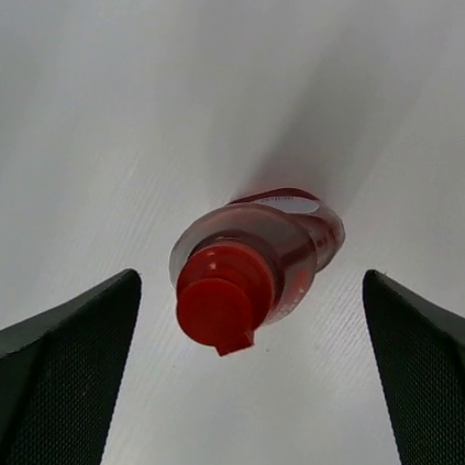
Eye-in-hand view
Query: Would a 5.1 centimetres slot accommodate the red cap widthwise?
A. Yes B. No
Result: A
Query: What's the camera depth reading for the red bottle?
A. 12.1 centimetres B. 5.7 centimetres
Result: A
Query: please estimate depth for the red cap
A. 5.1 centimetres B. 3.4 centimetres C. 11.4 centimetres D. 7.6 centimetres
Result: C
